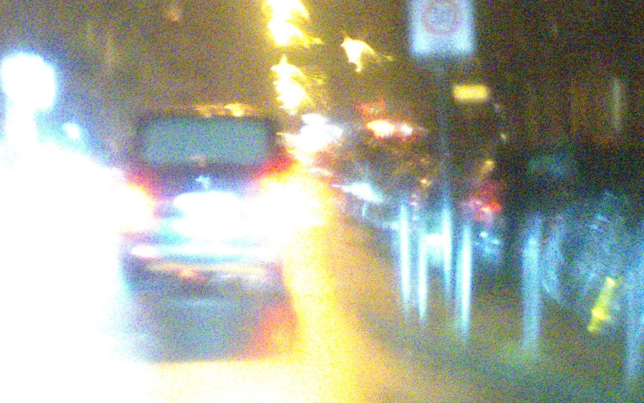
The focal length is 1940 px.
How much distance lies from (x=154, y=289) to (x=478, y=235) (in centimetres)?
355

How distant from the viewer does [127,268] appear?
1995 centimetres

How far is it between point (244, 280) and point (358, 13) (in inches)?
123

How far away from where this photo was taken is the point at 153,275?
2002 cm

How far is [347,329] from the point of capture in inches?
637

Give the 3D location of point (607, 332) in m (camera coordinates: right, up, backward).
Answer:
(2.16, -0.98, -14.77)

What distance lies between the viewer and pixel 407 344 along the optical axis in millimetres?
15298

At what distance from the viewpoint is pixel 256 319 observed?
19.9m

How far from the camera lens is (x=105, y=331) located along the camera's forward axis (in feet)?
53.0

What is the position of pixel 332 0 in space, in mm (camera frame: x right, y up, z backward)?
(95, 1905, -18546)

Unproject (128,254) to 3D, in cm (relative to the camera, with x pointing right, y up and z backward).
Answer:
(-197, -54, -1975)

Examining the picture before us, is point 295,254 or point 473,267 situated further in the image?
point 295,254

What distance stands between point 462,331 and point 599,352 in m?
1.73

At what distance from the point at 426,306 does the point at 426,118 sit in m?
1.78

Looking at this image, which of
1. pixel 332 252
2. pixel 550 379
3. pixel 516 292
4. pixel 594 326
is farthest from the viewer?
pixel 332 252

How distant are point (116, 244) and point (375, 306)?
316cm

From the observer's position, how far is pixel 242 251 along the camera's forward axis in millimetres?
19984

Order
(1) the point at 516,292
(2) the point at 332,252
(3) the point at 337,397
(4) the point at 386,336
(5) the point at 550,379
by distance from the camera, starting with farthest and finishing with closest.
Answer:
(2) the point at 332,252 > (1) the point at 516,292 > (4) the point at 386,336 > (5) the point at 550,379 > (3) the point at 337,397

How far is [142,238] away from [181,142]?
1.06 metres

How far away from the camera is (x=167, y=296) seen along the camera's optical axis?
64.9ft

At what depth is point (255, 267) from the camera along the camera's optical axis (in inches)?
789

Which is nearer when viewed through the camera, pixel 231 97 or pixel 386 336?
pixel 386 336
